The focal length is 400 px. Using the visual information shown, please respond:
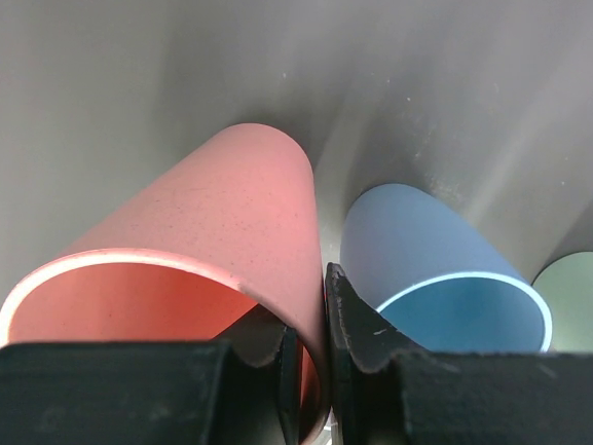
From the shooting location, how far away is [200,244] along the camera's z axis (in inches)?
3.63

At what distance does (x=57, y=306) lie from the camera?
11.5 centimetres

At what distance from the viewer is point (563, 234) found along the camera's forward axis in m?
0.25

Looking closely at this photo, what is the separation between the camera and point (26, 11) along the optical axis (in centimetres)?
18.5

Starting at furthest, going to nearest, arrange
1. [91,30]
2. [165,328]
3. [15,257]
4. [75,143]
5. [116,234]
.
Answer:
[15,257] → [75,143] → [91,30] → [165,328] → [116,234]

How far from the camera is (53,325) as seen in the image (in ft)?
0.38

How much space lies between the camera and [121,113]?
207 millimetres

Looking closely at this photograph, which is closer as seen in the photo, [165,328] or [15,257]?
[165,328]

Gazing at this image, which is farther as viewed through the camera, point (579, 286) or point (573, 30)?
point (579, 286)

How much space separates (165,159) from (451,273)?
16.0 centimetres

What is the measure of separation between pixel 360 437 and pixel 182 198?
0.248 ft

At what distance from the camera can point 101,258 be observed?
86mm

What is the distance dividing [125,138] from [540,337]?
0.21m

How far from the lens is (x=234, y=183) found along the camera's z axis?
0.13 meters

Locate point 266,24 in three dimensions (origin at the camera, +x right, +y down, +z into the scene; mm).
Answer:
(-14, -93, 188)

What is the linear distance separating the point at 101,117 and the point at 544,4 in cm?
22.5

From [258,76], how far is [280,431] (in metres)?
0.17

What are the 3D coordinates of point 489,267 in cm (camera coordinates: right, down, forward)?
(6.5, 1.5, 13.1)

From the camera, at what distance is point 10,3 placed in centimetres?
18.3

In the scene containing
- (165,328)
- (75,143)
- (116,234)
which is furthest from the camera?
(75,143)

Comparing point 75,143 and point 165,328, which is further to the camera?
point 75,143

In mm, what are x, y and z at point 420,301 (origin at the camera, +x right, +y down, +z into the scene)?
(64, 40, 203)

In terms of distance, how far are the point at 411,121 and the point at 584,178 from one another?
114mm
